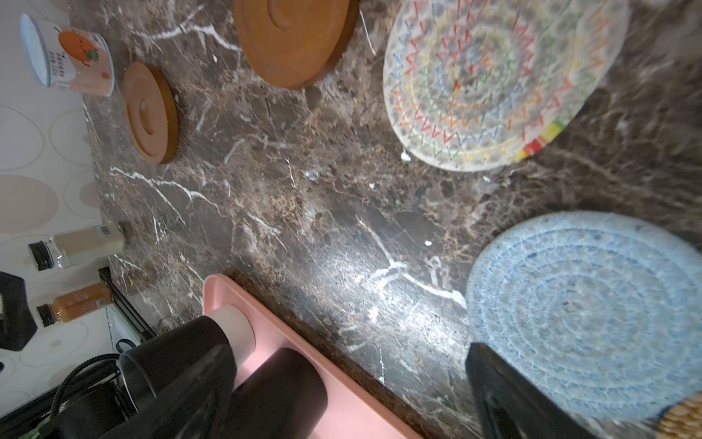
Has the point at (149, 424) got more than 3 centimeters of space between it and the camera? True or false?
True

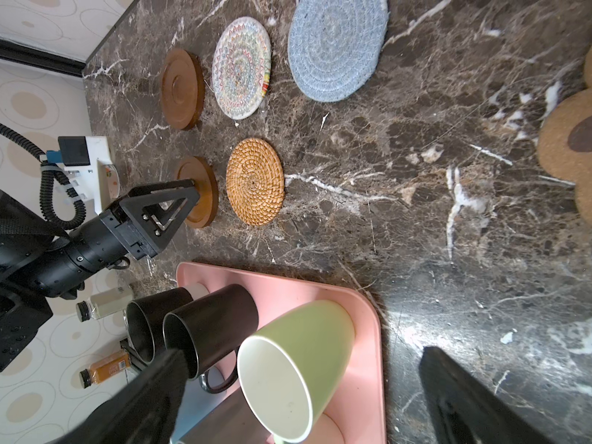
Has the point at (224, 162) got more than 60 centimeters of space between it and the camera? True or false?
False

